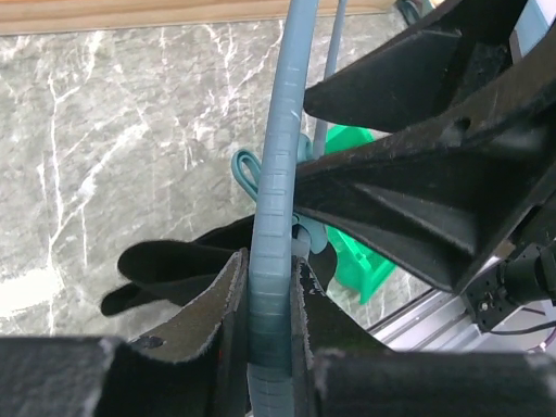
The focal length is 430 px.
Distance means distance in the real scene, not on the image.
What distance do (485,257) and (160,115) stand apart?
41.6 cm

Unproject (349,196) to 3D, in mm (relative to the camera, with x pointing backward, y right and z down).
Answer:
(-151, 25, -4)

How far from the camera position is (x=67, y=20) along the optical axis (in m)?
0.45

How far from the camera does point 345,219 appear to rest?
16.1 centimetres

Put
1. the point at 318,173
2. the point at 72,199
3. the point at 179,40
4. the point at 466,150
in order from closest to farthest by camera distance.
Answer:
the point at 466,150 → the point at 318,173 → the point at 72,199 → the point at 179,40

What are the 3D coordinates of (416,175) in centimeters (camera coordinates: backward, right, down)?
(-13.5, 4.4, -1.1)

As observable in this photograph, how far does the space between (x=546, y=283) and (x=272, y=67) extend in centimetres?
45.6

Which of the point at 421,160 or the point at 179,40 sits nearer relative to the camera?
the point at 421,160

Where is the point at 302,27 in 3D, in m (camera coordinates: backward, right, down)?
(-0.144, 0.008, -0.061)

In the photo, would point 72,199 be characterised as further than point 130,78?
No

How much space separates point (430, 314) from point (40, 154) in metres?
0.49

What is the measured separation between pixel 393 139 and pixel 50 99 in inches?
16.35

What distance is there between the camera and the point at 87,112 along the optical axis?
0.45 meters

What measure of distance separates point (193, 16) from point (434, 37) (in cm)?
42.7

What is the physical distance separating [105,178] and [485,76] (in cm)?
37.1

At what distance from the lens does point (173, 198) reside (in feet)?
1.50

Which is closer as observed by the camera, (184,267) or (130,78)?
(184,267)

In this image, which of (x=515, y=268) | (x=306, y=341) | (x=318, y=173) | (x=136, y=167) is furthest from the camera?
(x=515, y=268)

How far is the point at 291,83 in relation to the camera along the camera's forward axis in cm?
13.5

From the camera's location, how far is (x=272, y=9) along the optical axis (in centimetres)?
57.0

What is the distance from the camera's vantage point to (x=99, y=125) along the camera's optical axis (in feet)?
1.48

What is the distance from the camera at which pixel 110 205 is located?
430 mm

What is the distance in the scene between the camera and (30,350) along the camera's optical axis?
0.04m
